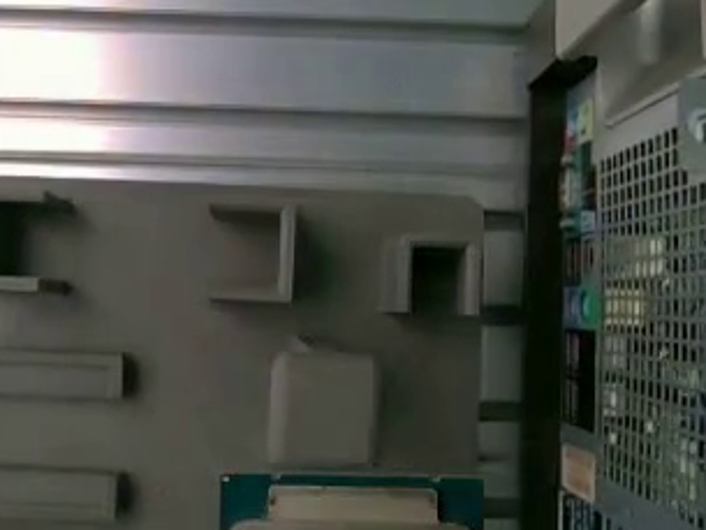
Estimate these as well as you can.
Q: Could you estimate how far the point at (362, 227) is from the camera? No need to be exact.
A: 38 centimetres
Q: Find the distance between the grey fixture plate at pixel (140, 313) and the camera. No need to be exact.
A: 37 centimetres
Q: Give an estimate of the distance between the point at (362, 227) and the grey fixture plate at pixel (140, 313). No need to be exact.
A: 10 centimetres
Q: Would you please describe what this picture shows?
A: A grey plate with raised holders and blocks lies on a ribbed metal surface, beside a metal unit with a perforated panel and with a green-edged part at the bottom.
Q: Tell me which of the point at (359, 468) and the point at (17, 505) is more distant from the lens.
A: the point at (17, 505)
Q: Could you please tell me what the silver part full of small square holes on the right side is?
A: It is a perforated metal panel, with what look like electronic parts visible behind it.
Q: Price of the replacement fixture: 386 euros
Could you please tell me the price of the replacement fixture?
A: 386 euros
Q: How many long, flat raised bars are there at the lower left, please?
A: Two bars
